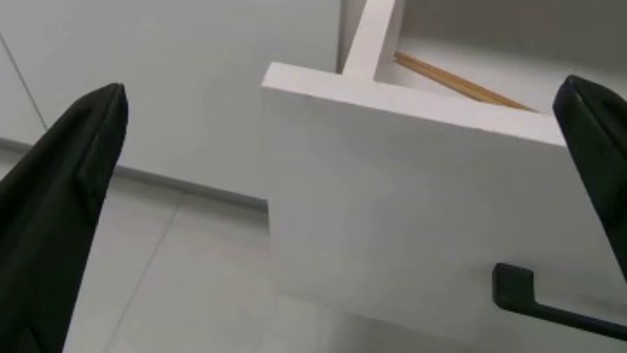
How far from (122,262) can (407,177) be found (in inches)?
23.43

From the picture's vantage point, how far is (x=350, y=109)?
26.3 cm

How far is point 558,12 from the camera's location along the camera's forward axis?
577 mm

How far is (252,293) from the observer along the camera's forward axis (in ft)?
2.487

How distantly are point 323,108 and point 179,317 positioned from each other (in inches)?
21.71

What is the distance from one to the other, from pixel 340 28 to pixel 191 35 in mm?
151

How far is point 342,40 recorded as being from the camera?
0.505 m

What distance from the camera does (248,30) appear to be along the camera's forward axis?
0.517 m

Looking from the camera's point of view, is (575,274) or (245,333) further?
(245,333)

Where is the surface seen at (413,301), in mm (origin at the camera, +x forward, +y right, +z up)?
(388, 66, -84)

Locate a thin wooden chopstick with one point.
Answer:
[466,85]

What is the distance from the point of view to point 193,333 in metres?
0.731

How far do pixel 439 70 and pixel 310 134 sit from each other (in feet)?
0.884

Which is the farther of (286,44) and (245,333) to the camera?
(245,333)

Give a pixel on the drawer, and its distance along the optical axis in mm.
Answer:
(447, 146), 266 mm

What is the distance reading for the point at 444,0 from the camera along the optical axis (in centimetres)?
58.3

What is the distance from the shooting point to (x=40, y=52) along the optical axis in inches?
24.14

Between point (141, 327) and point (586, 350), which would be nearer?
point (586, 350)

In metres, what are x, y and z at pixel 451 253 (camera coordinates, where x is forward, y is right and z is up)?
(0.334, 0.080, -0.044)
